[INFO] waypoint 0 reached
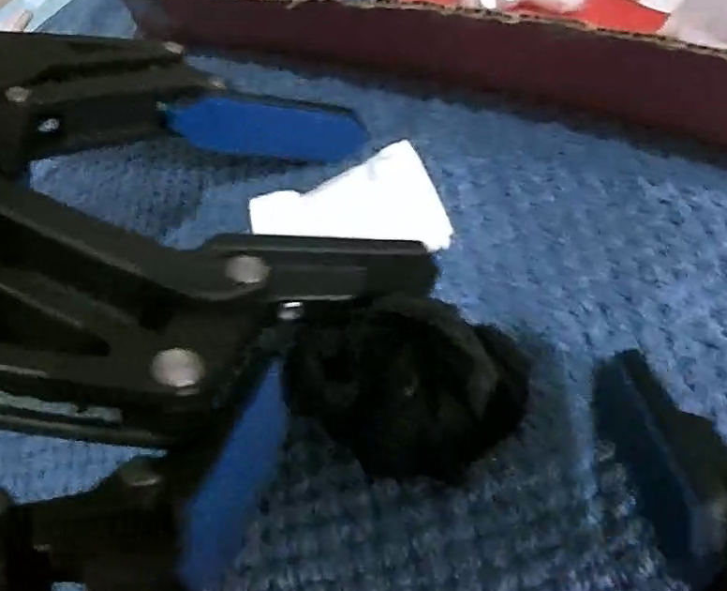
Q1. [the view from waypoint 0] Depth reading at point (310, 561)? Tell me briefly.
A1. 11.7 centimeters from the camera.

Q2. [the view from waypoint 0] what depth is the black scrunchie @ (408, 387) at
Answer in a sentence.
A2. It's 10.3 centimeters away.

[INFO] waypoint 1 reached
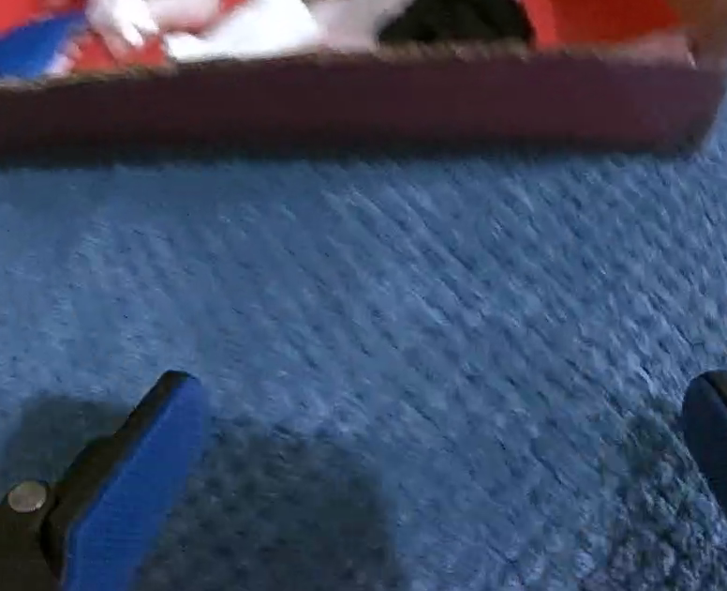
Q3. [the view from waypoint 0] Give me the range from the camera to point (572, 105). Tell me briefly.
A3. Approximately 15.0 centimeters.

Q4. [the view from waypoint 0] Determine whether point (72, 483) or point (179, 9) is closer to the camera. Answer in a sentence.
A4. Point (72, 483) is closest.

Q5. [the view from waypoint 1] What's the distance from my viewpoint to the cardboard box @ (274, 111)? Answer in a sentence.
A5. It's 14.2 centimeters away.

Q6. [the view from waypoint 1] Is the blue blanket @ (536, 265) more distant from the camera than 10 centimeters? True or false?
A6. True

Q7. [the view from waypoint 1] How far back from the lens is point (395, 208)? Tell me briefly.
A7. 14.9 centimeters from the camera.

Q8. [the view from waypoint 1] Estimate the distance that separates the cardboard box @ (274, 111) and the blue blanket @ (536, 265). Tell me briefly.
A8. About 7.7 centimeters, straight-line.

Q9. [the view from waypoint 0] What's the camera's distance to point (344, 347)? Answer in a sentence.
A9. I'd say 11.4 centimeters.

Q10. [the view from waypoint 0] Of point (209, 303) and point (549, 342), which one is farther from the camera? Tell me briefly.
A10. Point (549, 342).

